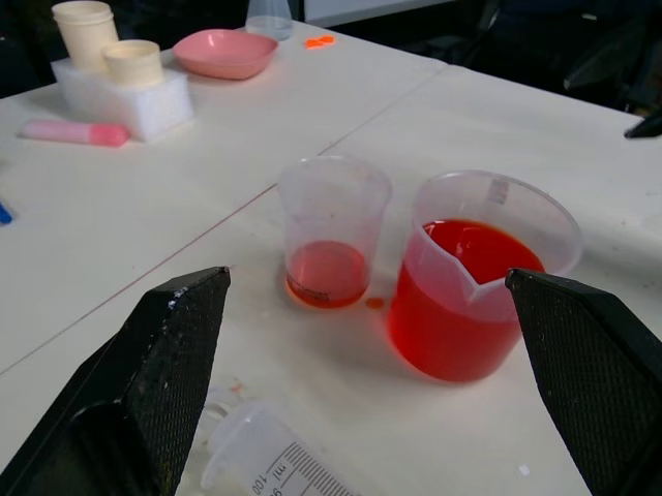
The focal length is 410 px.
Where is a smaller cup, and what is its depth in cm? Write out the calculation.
Location: (131, 59)
Opposite edges: (107, 67), (160, 60)
Apparent size = √((160 - 107)² + (67 - 60)²) = 53 px
True size ≈ 5.4 cm
Distance from the camera = focal length × true size / apparent size = 410 × 5.4 / 53 = 41.8 cm
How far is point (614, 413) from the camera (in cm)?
6.5
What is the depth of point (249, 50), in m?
0.65
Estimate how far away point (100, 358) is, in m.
0.06
